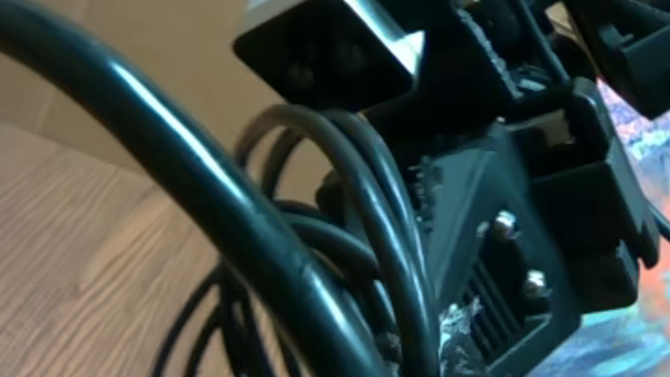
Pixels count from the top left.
How much distance separates the camera from the spot at pixel column 83, row 303? A rough figure will do.
About 634 mm.
Please tell me the depth of the spot at pixel column 484, row 198 as seen from the camera. A rough figure will do.
About 156 mm.
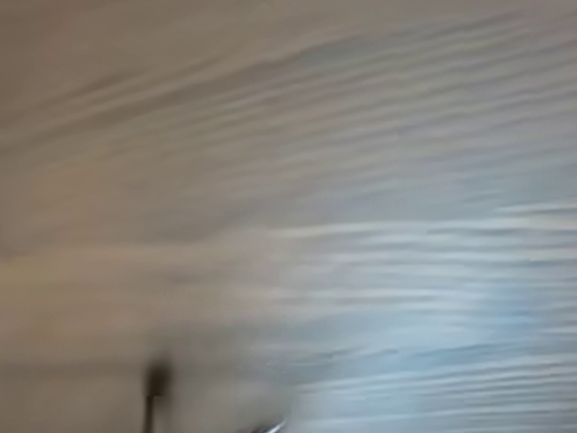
How much distance separates the camera from the spot at pixel column 436, row 103? A rough figure will do.
About 395 mm.
Please tell me the depth of the spot at pixel column 473, row 351 as seen from the camera. A rough figure will do.
About 356 mm.
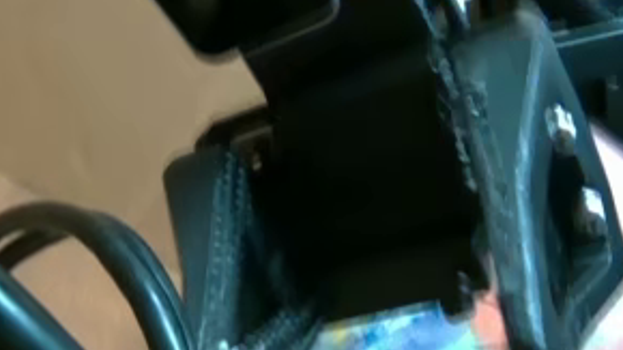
How much distance separates the camera from the spot at pixel column 63, row 254? A rough figure will do.
About 774 mm.
Please tell me the depth of the spot at pixel column 355, row 211 as seen from the camera. A rough figure will do.
About 202 mm.
